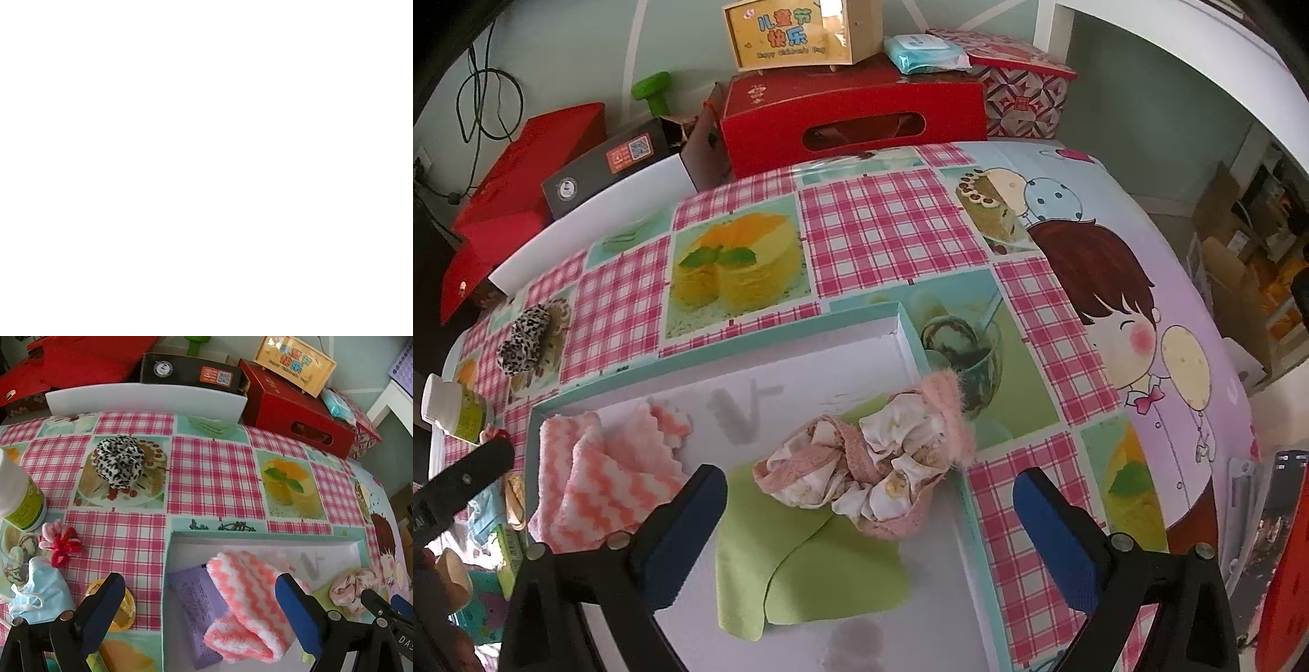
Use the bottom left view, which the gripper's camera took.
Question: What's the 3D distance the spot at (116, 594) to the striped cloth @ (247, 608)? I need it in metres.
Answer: 0.094 metres

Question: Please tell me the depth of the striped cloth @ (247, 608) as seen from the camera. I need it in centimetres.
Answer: 12.8 centimetres

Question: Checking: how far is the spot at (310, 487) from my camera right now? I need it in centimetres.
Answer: 28.7 centimetres

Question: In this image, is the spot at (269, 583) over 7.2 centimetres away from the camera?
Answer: yes

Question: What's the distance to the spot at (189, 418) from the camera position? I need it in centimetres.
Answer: 29.3 centimetres

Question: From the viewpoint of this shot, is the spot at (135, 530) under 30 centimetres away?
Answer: yes

